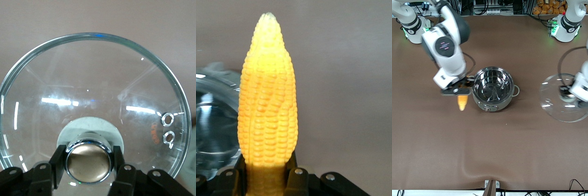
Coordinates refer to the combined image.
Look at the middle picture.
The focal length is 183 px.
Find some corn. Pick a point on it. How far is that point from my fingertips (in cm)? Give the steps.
Where the fingertips would meet: at (268, 156), depth ~ 16.4 cm
Corn: at (268, 109), depth ~ 13.0 cm
Forward = object depth - fingertip depth = 13.0 - 16.4 = -3.4 cm
Right of the fingertips ~ 0.2 cm
Down from the fingertips ~ -4.6 cm
Total distance = sqrt(forward**2 + right**2 + down**2) = sqrt((-3.4)**2 + 0.2**2 + (-4.6)**2) = 5.7 cm
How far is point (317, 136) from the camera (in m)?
0.377
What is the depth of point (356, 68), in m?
0.357
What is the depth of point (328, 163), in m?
0.384
